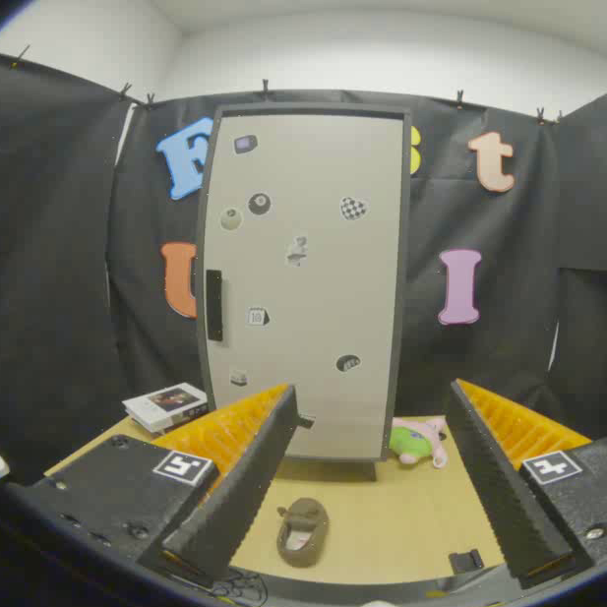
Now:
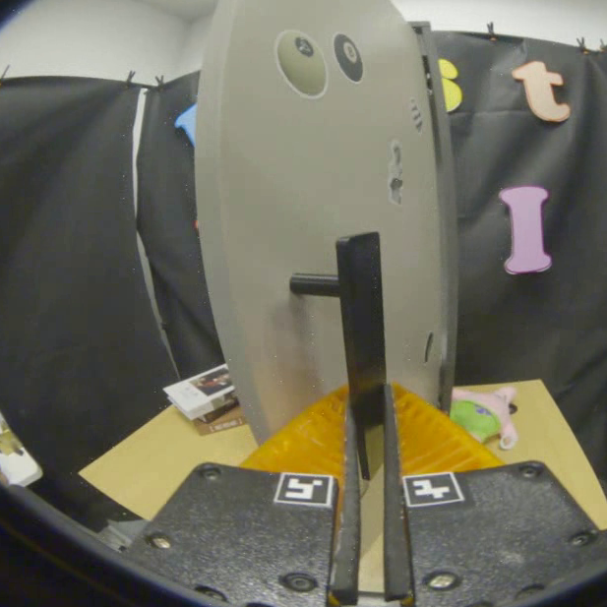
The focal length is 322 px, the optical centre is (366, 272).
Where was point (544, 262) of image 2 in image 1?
[473, 315]
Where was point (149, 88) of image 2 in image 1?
[138, 103]
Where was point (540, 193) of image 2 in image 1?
[475, 256]
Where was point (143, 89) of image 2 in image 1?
[133, 103]
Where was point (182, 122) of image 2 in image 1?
[163, 147]
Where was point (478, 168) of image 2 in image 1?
[425, 230]
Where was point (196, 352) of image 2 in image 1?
[147, 372]
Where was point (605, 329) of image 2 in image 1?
[526, 373]
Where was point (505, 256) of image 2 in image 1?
[439, 308]
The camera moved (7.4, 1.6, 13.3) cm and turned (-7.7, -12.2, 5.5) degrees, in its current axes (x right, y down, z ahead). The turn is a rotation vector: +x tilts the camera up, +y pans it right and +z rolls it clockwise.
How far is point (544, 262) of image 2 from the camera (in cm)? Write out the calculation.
In image 1: (473, 315)
Lens distortion: too large to triangulate
Estimated depth ≈ 92.9 cm
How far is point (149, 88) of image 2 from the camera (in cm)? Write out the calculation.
In image 1: (138, 103)
Lens distortion: too large to triangulate
Estimated depth ≈ 98.3 cm
